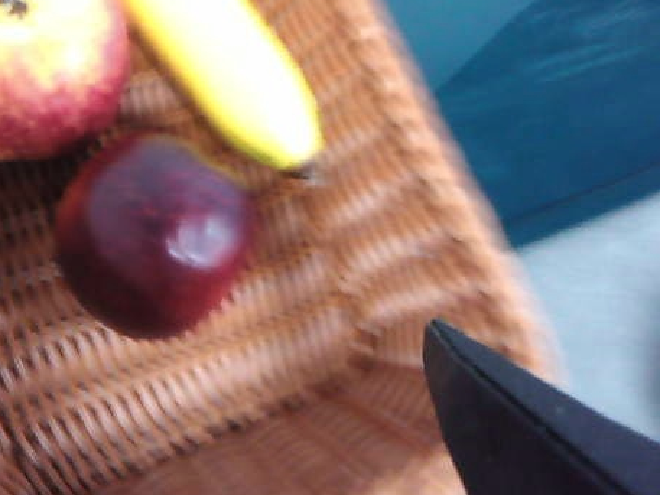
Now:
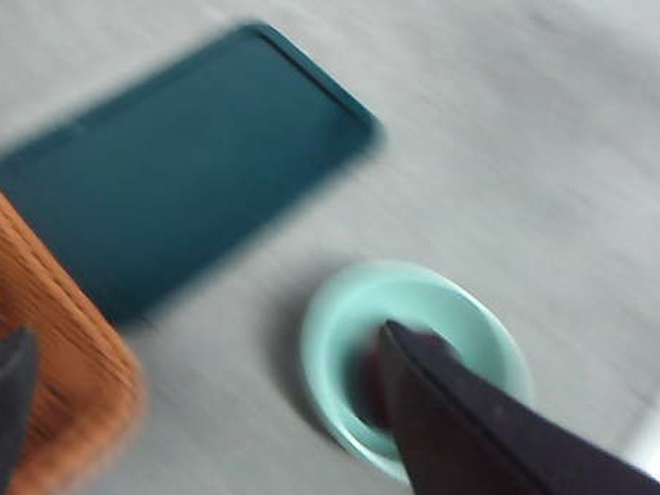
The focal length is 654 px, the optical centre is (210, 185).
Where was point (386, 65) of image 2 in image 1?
out of view
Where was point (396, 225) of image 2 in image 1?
out of view
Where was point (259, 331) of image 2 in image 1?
[631, 322]
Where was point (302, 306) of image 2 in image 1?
out of view
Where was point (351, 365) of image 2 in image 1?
out of view
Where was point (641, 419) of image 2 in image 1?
out of view
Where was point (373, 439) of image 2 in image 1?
out of view
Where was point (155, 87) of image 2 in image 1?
out of view
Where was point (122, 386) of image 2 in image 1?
hidden
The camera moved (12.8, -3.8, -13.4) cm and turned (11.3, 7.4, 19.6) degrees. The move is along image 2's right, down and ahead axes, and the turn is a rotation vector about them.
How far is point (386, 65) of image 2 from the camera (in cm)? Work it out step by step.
Same point in image 1: out of view, so can't triangulate
Estimated depth ≈ 56.4 cm
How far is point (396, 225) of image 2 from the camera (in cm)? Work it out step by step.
Same point in image 1: out of view, so can't triangulate
Estimated depth ≈ 47.8 cm
